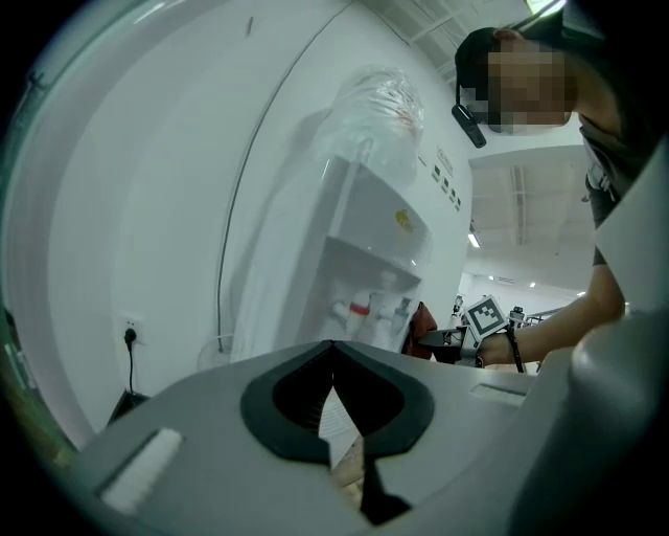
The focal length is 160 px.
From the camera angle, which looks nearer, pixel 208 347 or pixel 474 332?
pixel 474 332

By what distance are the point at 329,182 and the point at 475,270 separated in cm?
628.6

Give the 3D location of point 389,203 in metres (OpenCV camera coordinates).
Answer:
(0.074, -0.083, 0.196)

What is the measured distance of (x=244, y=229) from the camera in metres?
0.36

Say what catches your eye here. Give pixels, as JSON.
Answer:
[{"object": "cable", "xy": [131, 338]}]

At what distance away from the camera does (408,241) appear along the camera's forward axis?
9.11 inches

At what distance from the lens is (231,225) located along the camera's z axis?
34.0 cm

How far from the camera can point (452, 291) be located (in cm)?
107.5

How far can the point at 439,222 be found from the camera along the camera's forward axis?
823mm

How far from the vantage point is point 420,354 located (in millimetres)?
282

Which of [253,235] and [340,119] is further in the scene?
[253,235]

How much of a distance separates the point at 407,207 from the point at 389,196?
0.05 m

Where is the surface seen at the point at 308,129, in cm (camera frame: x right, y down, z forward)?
(-7.6, -41.5, 38.7)

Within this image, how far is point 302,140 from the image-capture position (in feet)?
1.26

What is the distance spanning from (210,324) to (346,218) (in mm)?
442

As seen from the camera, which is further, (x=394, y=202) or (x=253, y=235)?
(x=253, y=235)

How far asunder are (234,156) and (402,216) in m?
0.42

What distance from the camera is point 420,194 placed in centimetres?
69.9
